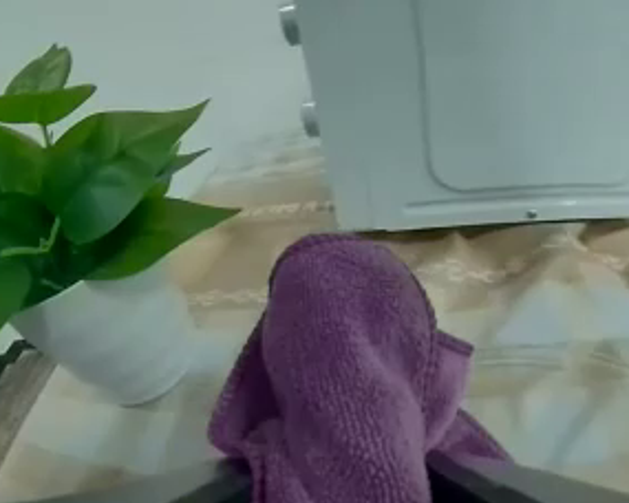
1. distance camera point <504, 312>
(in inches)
~7.2 inches
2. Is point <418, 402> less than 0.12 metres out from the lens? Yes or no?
Yes
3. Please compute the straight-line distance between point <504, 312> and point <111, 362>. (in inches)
~9.1 inches
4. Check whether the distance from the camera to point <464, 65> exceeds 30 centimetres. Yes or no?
No
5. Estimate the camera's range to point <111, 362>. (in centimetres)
~16.4 centimetres
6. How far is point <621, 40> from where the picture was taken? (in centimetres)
~15.4 centimetres
